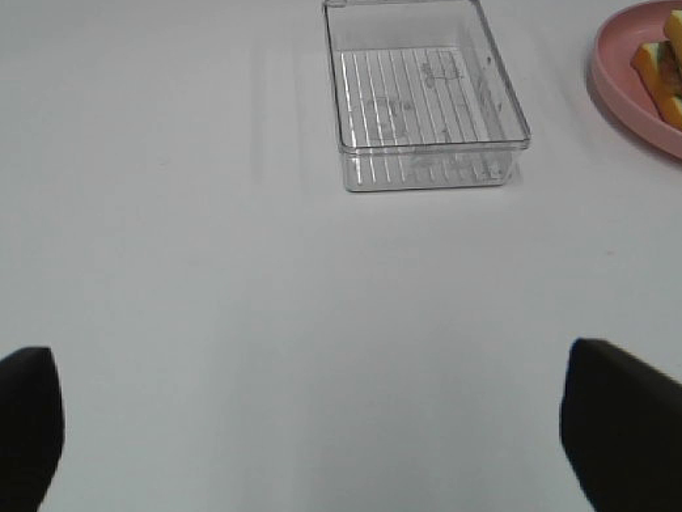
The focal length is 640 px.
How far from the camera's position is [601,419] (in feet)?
0.366

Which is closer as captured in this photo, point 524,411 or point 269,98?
point 524,411

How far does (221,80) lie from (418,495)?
36.7 centimetres

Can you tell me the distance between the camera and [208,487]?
1.123ft

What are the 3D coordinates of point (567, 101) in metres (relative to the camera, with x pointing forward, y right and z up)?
(0.544, 0.188, 0.129)

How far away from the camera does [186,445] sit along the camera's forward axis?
35.5 centimetres

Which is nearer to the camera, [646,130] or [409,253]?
[409,253]

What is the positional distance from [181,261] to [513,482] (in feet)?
0.787

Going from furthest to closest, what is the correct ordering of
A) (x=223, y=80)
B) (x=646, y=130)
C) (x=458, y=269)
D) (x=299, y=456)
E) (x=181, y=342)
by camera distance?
(x=223, y=80)
(x=646, y=130)
(x=458, y=269)
(x=181, y=342)
(x=299, y=456)

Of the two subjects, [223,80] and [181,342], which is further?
[223,80]

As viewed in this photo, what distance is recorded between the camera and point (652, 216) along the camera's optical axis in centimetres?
46.9

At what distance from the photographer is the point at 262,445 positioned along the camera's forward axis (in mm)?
356

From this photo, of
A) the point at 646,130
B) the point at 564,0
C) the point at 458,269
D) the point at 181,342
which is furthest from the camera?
the point at 564,0

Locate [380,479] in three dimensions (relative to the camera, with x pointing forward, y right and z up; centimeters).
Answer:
(34.9, 2.0, -11.7)

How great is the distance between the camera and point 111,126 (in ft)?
1.656

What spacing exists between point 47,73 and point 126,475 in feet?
1.193

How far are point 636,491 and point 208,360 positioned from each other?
1.014ft

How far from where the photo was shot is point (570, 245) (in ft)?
1.479

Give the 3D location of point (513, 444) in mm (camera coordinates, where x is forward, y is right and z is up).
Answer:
(364, 93, -102)

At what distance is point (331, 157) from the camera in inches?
19.46

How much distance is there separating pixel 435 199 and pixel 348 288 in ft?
0.335

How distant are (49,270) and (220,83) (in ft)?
0.718

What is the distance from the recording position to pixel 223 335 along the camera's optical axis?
39.6 centimetres
